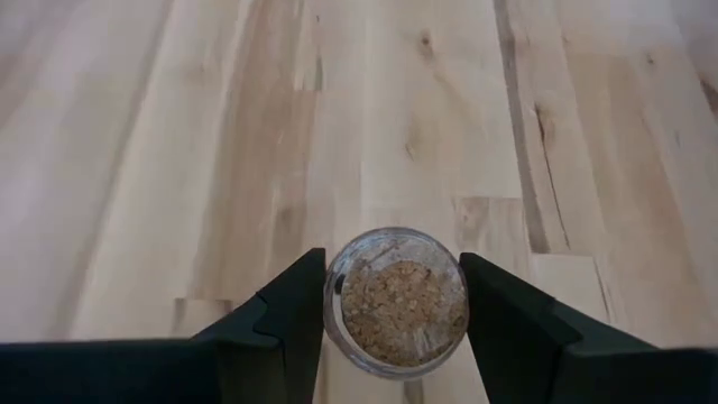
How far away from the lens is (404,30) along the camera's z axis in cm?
24.5

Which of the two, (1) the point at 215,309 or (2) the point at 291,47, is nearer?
(1) the point at 215,309

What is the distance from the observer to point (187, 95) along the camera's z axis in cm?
21.7

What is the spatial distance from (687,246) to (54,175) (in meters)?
0.34

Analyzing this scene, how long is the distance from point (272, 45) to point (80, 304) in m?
0.18

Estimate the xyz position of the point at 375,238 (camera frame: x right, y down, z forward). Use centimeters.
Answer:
(0.4, 0.9, 9.9)

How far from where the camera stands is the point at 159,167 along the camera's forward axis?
199 millimetres

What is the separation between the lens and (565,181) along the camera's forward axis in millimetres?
207

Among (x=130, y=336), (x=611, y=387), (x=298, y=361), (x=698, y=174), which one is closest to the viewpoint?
(x=611, y=387)

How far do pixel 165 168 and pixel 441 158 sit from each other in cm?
15.4

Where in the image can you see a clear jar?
(395, 302)

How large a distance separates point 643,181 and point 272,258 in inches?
8.45

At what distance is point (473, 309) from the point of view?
0.09 metres

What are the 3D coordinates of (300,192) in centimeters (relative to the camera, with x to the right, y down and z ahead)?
(-3.3, -0.7, 19.7)

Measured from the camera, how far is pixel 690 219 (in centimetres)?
20.1

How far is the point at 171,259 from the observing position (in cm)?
18.0

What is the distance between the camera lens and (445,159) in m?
0.21
